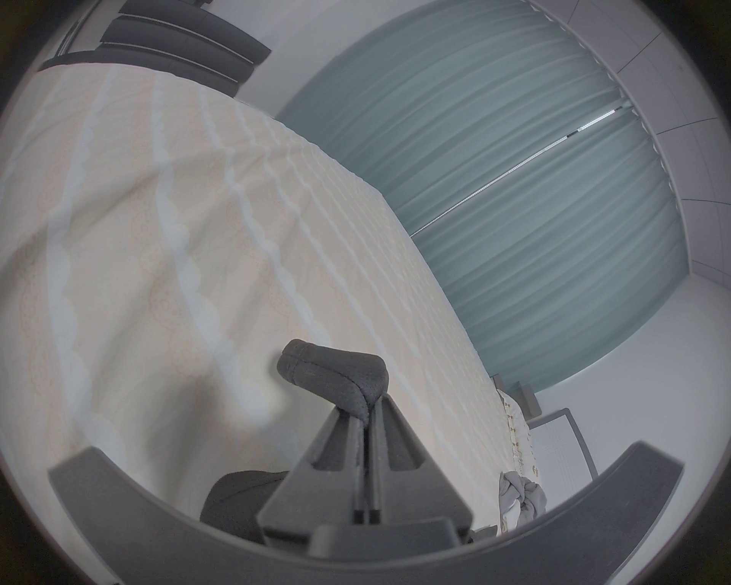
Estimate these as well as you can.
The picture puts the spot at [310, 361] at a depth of 9.0 cm.
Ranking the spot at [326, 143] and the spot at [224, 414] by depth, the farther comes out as the spot at [326, 143].
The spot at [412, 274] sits 57.1 cm from the camera.
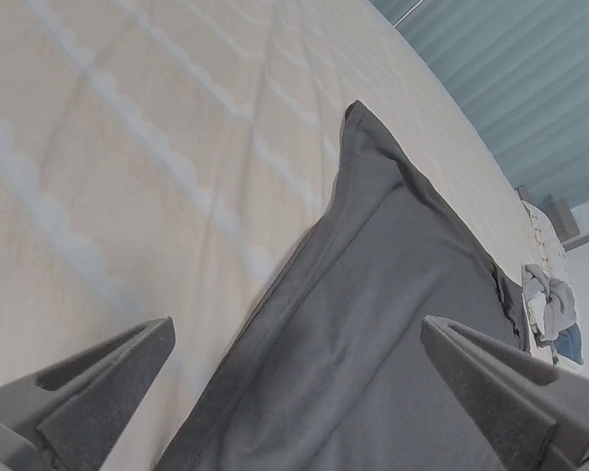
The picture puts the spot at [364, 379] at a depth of 18.3 cm.
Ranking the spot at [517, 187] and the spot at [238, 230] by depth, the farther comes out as the spot at [517, 187].
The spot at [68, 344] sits 9.8 cm from the camera.
